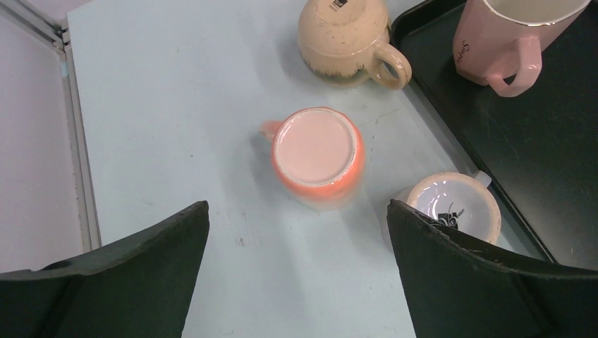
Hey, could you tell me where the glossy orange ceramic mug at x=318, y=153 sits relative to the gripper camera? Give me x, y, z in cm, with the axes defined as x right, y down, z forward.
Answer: [1.4, -1.4, 25.8]
